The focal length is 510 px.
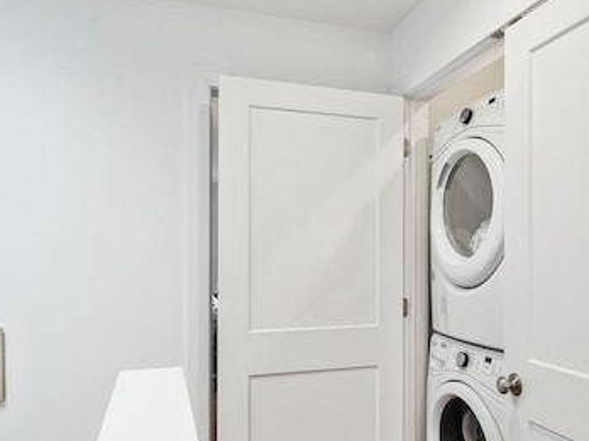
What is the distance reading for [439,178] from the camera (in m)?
2.17

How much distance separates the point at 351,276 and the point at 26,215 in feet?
4.28

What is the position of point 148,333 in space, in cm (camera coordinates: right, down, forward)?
(-59, 48, 227)

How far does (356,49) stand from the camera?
8.27ft

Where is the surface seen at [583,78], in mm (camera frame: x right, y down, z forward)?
(732, -362, 1212)

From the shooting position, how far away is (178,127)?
2359mm

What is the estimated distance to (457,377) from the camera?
191cm

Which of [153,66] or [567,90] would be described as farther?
[153,66]

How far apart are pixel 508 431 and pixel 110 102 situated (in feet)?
6.52

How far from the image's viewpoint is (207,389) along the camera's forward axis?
7.48 ft

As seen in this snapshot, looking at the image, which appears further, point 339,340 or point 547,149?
point 339,340

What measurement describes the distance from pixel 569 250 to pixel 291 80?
1579mm

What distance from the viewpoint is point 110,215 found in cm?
229

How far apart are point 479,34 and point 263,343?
1.44 m

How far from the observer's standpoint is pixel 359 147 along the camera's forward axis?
2260 millimetres

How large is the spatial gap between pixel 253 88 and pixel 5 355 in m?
1.42

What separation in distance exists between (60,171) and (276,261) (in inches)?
36.6

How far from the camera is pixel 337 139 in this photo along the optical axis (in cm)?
225

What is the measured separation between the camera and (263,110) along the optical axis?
2.19 metres

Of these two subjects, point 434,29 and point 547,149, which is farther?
point 434,29

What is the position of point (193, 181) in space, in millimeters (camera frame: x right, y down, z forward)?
(-416, -163, 2348)
